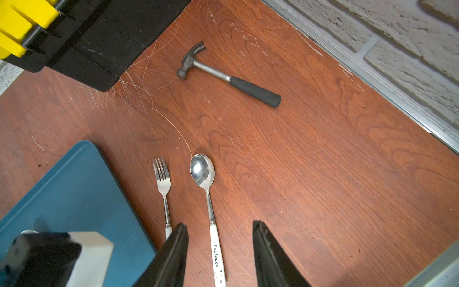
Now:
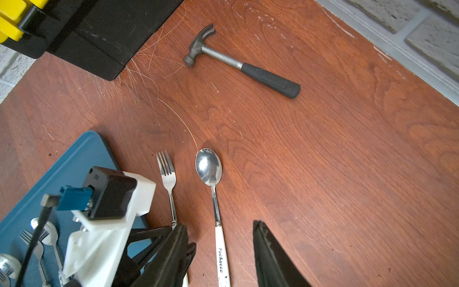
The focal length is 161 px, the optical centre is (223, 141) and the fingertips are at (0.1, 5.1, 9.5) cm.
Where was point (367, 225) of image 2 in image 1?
[340, 214]
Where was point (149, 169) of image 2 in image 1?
[144, 176]
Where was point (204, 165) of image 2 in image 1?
[198, 169]
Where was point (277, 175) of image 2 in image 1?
[263, 175]
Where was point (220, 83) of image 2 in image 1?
[210, 94]
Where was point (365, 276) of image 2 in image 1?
[340, 258]
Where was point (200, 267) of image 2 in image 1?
[197, 265]
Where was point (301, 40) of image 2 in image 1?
[280, 57]
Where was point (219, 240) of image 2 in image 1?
[214, 237]
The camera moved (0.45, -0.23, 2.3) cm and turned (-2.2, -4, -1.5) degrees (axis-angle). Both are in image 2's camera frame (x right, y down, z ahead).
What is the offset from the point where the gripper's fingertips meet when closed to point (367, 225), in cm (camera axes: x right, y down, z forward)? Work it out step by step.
Match in image 1: (340, 214)
Lens distortion: small
Without the rotation = (340, 214) rotated by (2.2, 4, 1.5) degrees = (354, 214)
Shift in x = 354 - 367 = -13 px
Pixels from centre = 354 - 223 = 131 px
Depth = (focal length · move right - pixels from centre · move ahead) / shift = (161 · 0.45 - 131 · 2.3) / (-13) = (72.45 - 301.3) / (-13) = -228.85 / (-13) = 17.6 cm
Right of the camera ≈ 15.8 cm
Down from the camera ≈ 8.5 cm
From the fingertips = (right, down, depth) - fingertips = (15.8, 8.5, 17.6) - (0.1, 5.1, 9.5) = (15.7, 3.4, 8.1) cm
Would the fingertips close on that exact spot? no
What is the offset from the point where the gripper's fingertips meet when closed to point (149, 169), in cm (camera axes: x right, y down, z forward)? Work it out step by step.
Match in image 1: (144, 176)
Lens distortion: small
Without the rotation = (144, 176) rotated by (2.2, 4, 1.5) degrees = (157, 167)
Shift in x = 157 - 149 = 8 px, too small to triangulate
Depth by eye ≈ 25.5 cm
Right of the camera ≈ -11.7 cm
Down from the camera ≈ 4.2 cm
From the fingertips = (right, down, depth) - fingertips = (-11.7, 4.2, 25.5) - (0.1, 5.1, 9.5) = (-11.8, -0.9, 16.0) cm
Would the fingertips close on that exact spot? no
